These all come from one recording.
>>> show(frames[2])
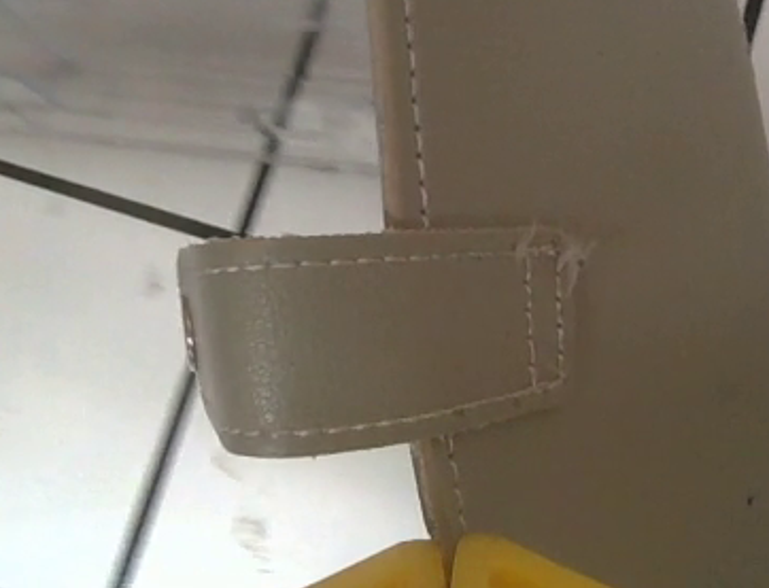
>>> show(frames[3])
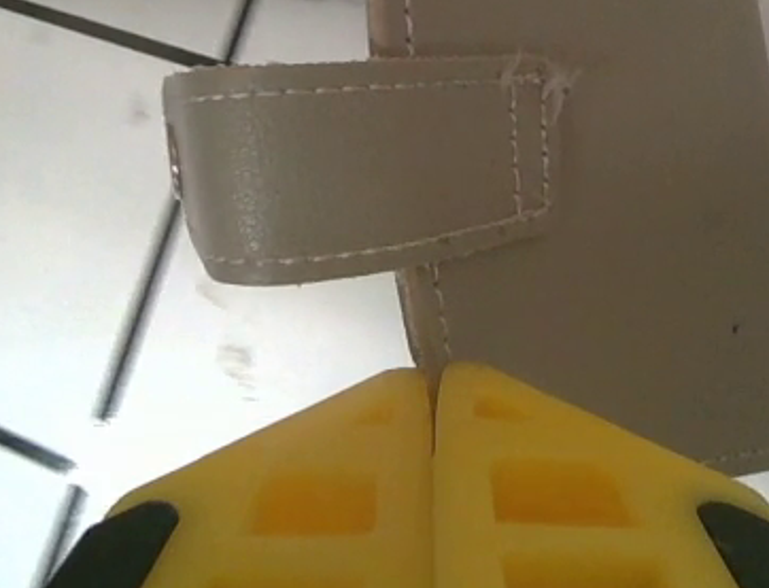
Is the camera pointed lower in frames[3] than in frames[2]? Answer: yes
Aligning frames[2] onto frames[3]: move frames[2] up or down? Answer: up
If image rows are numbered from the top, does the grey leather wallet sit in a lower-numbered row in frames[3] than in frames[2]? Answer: yes
